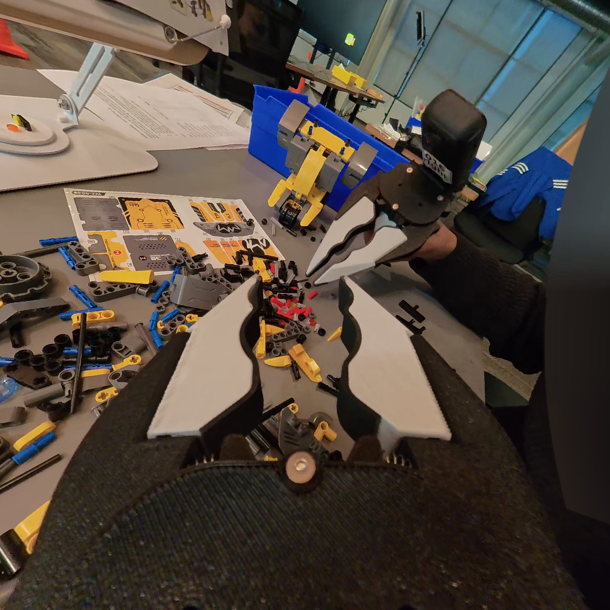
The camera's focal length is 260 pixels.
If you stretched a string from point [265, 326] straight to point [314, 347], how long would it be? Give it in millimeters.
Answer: 54 mm.
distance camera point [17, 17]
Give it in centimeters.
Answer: 16.8 cm.
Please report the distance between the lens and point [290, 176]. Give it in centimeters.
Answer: 36.8 cm.
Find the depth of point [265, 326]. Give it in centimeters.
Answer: 23.3 cm.
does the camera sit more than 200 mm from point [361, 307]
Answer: Nope.
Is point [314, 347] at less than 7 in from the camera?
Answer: Nope.
